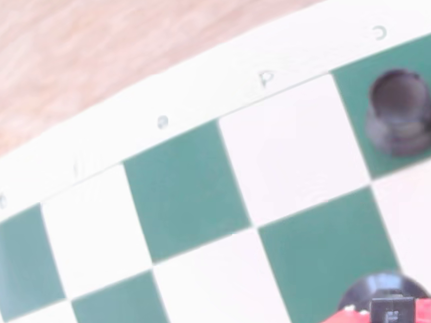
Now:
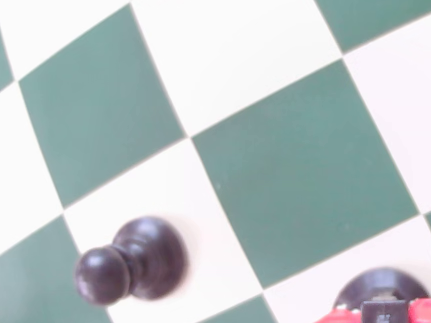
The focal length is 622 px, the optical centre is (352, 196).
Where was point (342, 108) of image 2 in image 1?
out of view
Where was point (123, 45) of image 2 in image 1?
[364, 220]
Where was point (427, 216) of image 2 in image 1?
out of view
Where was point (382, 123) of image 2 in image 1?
out of view
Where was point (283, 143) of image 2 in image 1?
out of view
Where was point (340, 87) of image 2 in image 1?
out of view
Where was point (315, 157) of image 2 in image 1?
out of view
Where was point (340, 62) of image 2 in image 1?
out of view
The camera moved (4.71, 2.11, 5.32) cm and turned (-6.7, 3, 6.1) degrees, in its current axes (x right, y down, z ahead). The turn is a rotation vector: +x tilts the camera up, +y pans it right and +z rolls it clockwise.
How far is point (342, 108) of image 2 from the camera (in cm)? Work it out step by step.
In image 1: out of view, so can't triangulate
Depth by eye ~ 12.8 cm
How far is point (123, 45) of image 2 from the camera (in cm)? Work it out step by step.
In image 1: (364, 220)
Lens distortion: too large to triangulate
Depth by eye ~ 13.2 cm
